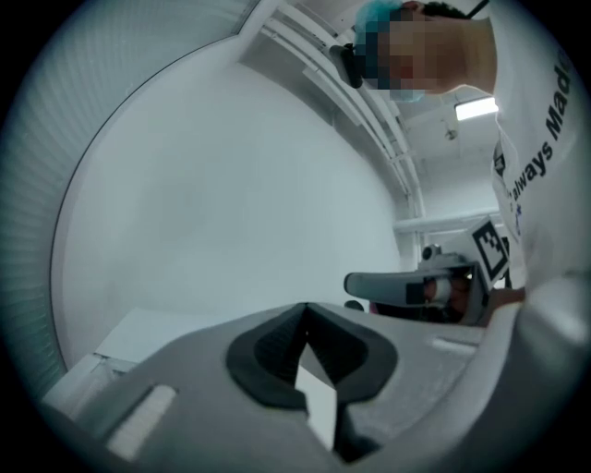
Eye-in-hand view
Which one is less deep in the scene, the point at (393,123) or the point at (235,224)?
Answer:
The point at (235,224).
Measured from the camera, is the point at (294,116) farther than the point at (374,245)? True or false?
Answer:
False.
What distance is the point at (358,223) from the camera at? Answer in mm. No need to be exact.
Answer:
1403 millimeters.
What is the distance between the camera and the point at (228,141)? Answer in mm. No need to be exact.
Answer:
629 millimeters.
